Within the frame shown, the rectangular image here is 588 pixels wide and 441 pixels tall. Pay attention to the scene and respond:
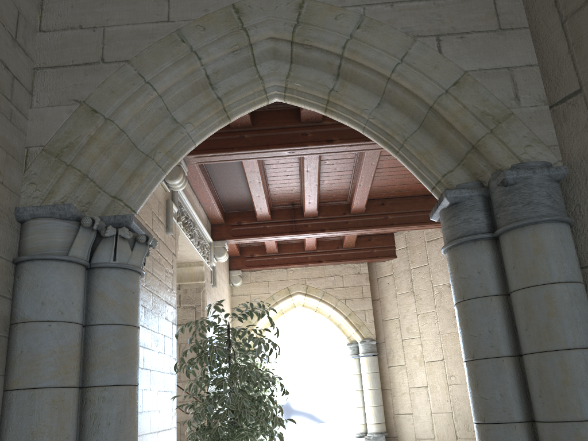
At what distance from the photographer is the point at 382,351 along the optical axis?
301 inches

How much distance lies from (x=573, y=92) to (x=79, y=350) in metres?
2.17

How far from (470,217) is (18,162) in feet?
5.95

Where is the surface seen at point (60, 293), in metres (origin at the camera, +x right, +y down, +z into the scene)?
(-0.87, 0.18, 1.88)

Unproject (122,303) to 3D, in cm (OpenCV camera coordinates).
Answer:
(-69, 24, 203)

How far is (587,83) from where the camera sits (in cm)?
198

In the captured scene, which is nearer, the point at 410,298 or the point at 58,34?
the point at 58,34

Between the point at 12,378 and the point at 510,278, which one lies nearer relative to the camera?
the point at 12,378

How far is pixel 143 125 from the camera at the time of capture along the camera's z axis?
2.18m

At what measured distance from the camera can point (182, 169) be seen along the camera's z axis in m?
4.21

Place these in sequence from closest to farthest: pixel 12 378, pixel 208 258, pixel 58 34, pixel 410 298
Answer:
1. pixel 12 378
2. pixel 58 34
3. pixel 208 258
4. pixel 410 298

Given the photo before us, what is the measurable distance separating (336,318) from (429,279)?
1527 millimetres

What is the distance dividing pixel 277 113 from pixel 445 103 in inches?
93.4

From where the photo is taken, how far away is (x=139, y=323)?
6.92ft

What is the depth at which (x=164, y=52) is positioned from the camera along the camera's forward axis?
85.9 inches

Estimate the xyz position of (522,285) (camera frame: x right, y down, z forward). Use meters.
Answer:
(0.84, 0.15, 1.87)

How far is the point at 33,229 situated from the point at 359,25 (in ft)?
5.16

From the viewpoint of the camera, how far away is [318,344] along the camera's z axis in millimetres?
9363

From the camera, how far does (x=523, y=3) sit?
2280 millimetres

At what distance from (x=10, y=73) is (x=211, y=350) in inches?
69.5

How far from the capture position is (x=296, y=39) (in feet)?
7.27

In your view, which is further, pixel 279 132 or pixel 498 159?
pixel 279 132

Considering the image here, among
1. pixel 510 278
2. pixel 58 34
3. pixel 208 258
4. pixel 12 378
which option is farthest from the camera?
pixel 208 258
